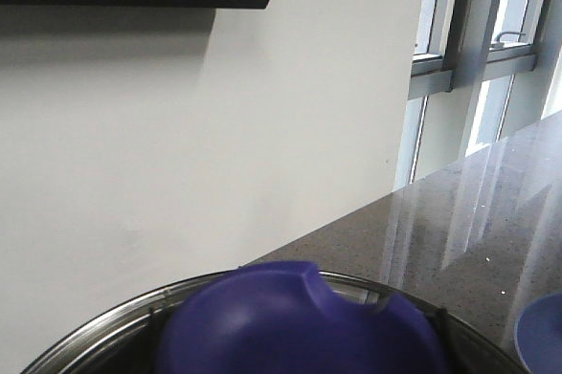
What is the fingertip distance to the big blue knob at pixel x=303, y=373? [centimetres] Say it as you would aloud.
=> Three centimetres.
